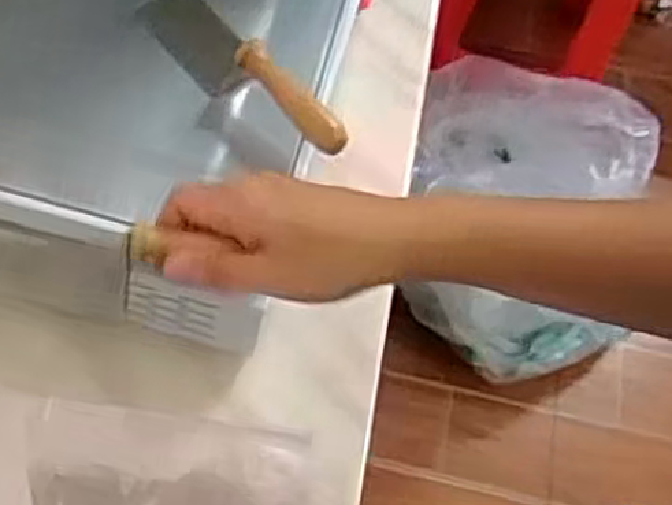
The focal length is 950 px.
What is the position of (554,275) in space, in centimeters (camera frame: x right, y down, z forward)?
(9.7, 1.1, 46.1)

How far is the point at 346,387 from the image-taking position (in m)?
0.715

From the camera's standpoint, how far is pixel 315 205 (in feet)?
1.492

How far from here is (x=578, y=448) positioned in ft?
5.100

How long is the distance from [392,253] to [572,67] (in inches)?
66.86

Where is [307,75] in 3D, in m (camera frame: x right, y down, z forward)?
(-0.024, -0.137, 0.757)

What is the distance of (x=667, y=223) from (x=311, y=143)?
9.39 inches

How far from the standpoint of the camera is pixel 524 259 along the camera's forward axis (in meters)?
0.456

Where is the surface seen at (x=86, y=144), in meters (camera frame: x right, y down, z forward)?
(-0.174, -0.076, 0.653)

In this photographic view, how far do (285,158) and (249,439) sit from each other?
20.3 cm

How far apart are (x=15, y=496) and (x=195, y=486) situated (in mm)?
129

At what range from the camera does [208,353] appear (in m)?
0.713

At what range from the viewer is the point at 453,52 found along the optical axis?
1.707 meters

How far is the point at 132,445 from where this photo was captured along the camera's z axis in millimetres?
676

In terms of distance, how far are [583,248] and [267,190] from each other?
14.6cm

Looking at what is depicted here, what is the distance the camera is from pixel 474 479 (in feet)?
5.002

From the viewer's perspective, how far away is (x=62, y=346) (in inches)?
27.02

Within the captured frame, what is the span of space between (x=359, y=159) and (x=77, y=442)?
0.344m
